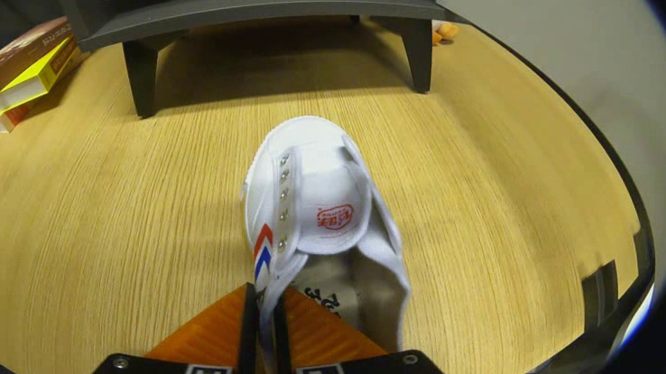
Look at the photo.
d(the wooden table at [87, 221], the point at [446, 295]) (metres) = 0.30
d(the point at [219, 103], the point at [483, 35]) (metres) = 0.64
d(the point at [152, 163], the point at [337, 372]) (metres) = 0.25
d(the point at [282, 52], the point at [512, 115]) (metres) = 0.35
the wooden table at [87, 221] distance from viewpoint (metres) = 0.19
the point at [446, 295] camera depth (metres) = 0.19
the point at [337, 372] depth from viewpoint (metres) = 0.07
